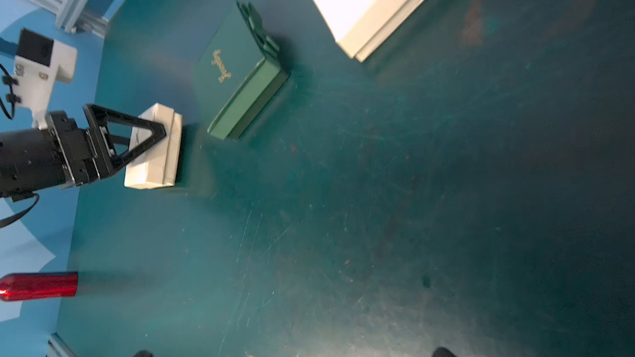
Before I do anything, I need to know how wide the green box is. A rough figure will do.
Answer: Roughly 88 millimeters.
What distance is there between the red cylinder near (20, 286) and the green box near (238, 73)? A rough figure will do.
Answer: Roughly 558 millimeters.
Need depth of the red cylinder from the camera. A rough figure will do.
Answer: Roughly 509 millimeters.
